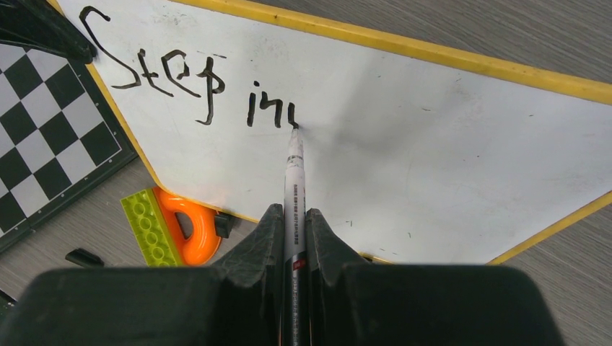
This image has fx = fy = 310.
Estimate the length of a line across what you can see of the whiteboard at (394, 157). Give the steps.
Actual size ≈ 28.2 cm
Edges: (108, 88), (585, 203)
Apparent size = √((585 − 108)² + (203 − 88)²) = 491 px
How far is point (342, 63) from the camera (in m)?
0.135
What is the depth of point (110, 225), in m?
0.352
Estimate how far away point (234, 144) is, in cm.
20.9
